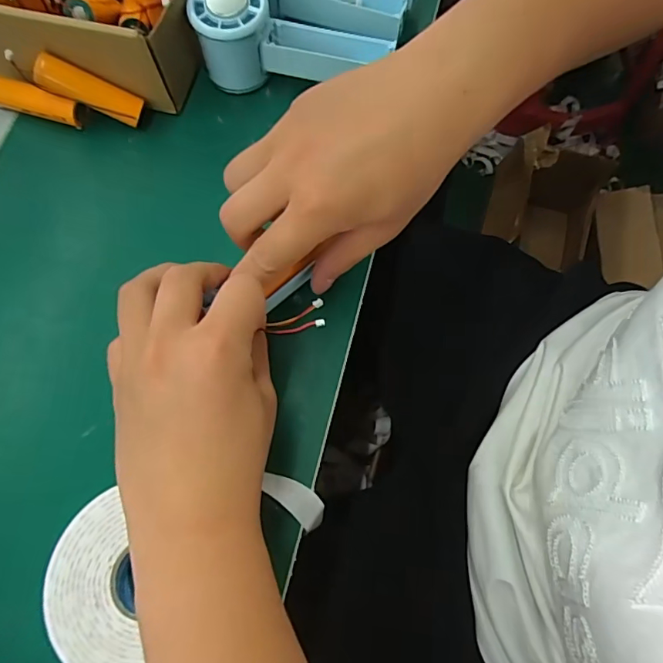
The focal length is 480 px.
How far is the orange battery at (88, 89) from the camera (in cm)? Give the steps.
Opposite edges: (34, 65), (140, 116)
True span ≈ 8.6 cm
Span in the image = √((140 − 34)² + (116 − 65)²) = 118 px
Depth = focal length × true span ÷ span in the image = 480 × 8.6 ÷ 118 = 35.0 cm
